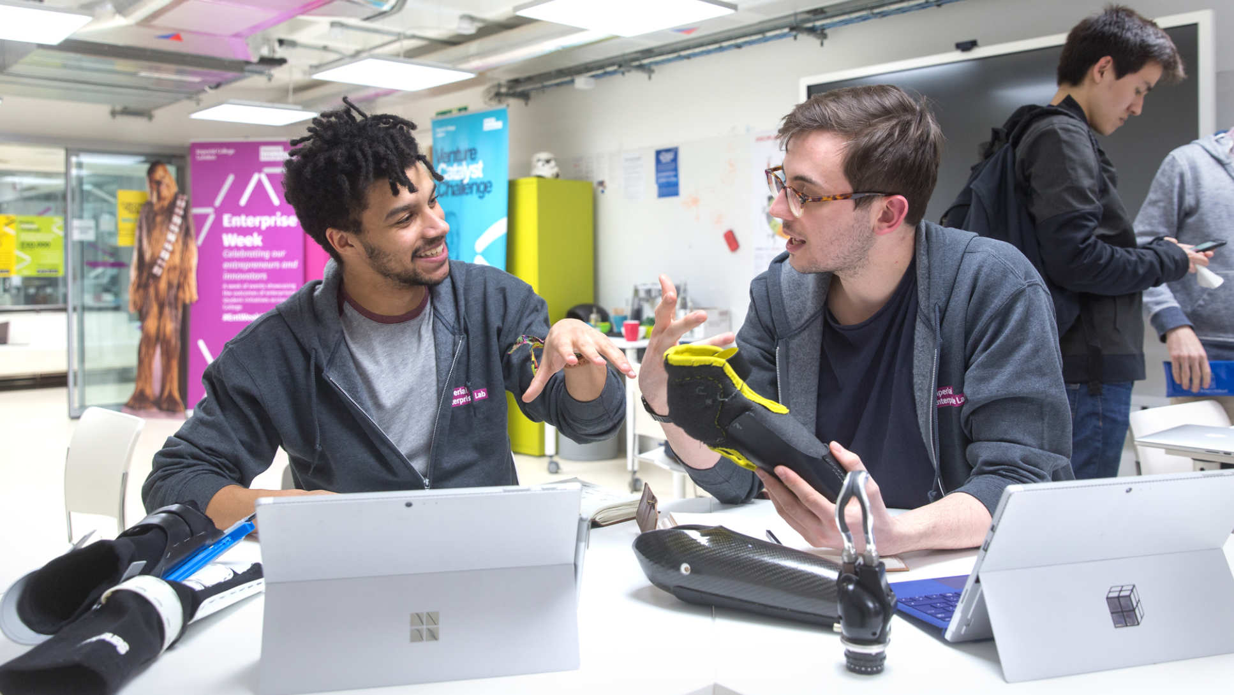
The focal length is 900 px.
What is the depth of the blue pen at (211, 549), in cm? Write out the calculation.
Edges: (166, 579), (255, 516)
Actual span across the line of sight ~ 14.6 cm
Span in pixels = sqrt((255 - 166)**2 + (579 - 516)**2) = 109 px
Depth = focal length * actual span / span in pixels = 900 * 14.6 / 109 = 120.6 cm
